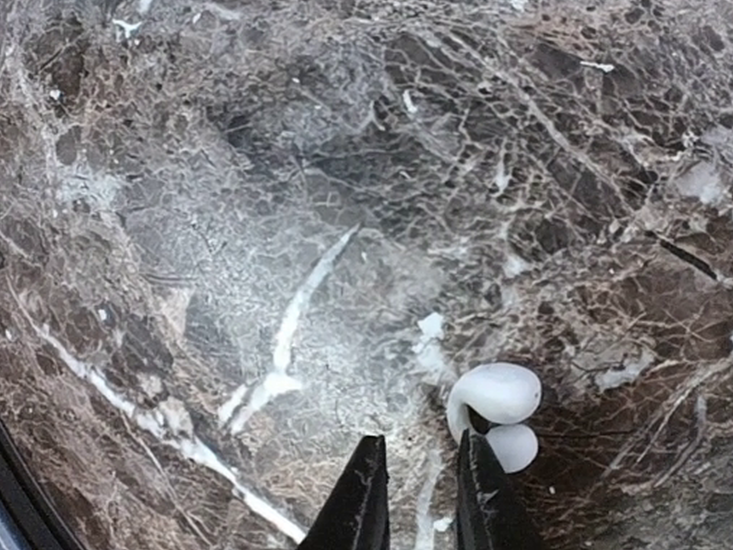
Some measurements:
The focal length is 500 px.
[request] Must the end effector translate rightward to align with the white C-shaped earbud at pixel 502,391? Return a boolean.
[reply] True
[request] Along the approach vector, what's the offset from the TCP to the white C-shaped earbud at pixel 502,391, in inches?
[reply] 0.5 inches.
